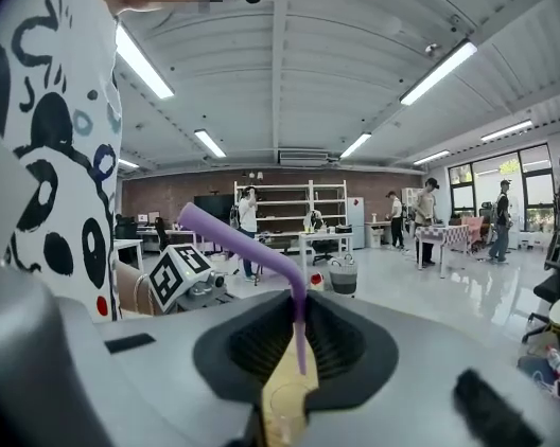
At what distance from the camera does the spot at pixel (359, 292) appear? Reply in plain English.
=> Its depth is about 6.7 ft.
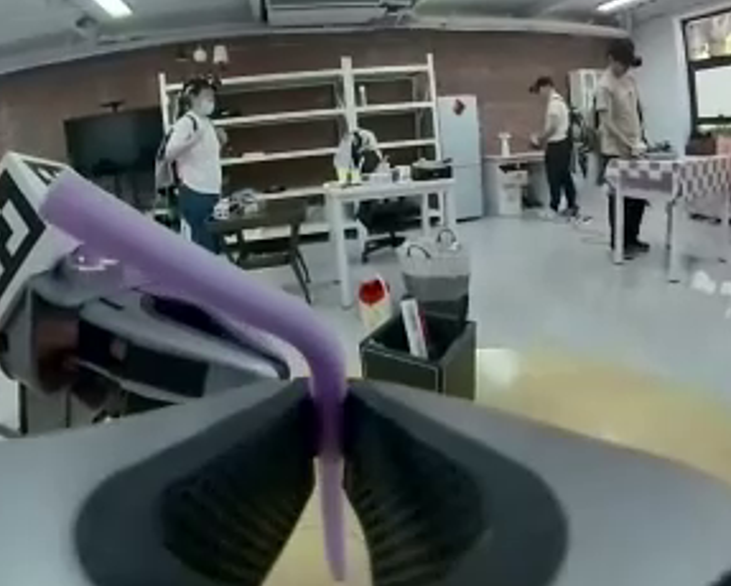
At what distance from the camera does the spot at pixel (105, 118) appear? Reply in plain English.
=> Its depth is about 11.5 ft.
